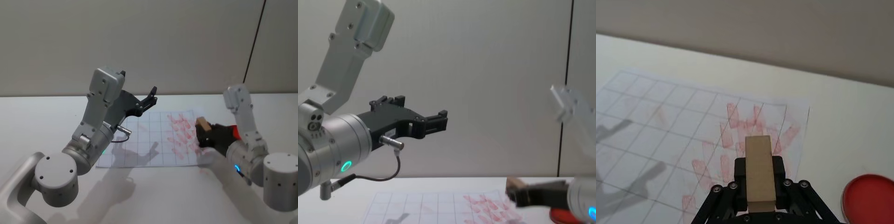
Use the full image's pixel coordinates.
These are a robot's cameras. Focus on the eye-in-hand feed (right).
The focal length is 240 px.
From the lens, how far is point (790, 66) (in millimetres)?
374

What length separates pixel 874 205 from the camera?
225 millimetres

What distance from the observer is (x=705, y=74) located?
0.355 m

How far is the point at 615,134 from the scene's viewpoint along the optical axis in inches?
11.56

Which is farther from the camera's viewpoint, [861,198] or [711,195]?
[861,198]

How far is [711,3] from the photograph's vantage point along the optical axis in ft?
1.133

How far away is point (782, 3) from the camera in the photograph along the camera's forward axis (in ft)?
1.025

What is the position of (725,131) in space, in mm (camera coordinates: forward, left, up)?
(289, 24, -23)

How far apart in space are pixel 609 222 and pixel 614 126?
11.5cm

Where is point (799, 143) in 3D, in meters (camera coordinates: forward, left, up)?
(0.276, -0.064, -0.037)

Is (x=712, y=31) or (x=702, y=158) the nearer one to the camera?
(x=702, y=158)

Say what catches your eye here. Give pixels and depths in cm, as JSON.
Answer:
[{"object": "small tan wooden rectangular stamp", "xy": [758, 157], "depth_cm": 15.4}]

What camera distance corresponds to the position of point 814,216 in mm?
119

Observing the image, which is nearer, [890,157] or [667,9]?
[890,157]

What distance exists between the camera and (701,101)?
1.050 ft

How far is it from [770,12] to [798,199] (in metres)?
0.271

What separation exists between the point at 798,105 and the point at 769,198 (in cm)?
18.7

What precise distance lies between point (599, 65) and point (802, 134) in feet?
1.064
